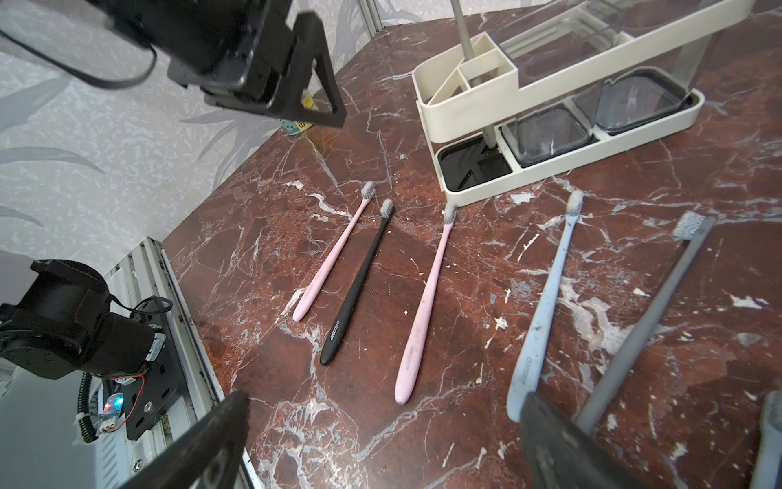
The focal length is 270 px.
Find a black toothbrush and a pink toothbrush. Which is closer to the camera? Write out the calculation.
Black toothbrush: pixel (338, 330), depth ≈ 26.9 cm
Pink toothbrush: pixel (367, 190), depth ≈ 36.0 cm
Compare the depths: 26.9 < 36.0
Answer: black toothbrush
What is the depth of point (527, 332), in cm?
21.1
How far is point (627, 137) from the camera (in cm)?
25.1
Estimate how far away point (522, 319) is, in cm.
21.7
